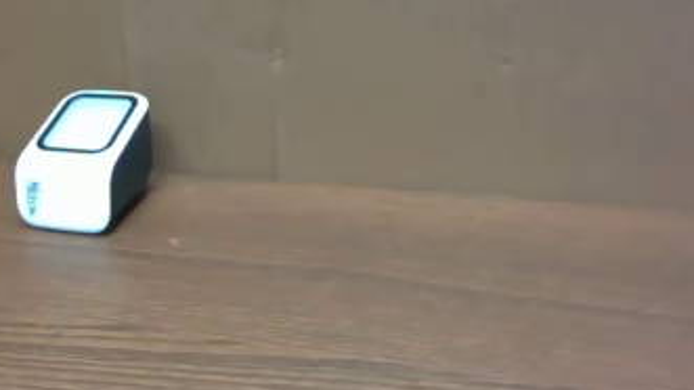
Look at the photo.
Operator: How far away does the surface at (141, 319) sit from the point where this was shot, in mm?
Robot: Estimated at 432 millimetres.
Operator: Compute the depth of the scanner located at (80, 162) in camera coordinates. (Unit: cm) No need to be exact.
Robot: I'd estimate 52 centimetres.
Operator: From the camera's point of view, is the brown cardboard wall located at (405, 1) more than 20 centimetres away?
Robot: Yes
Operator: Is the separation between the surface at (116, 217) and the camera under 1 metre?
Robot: Yes
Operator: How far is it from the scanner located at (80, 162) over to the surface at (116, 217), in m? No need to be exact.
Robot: 0.05 metres
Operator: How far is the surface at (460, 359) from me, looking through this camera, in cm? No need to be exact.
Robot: 41 centimetres, roughly.
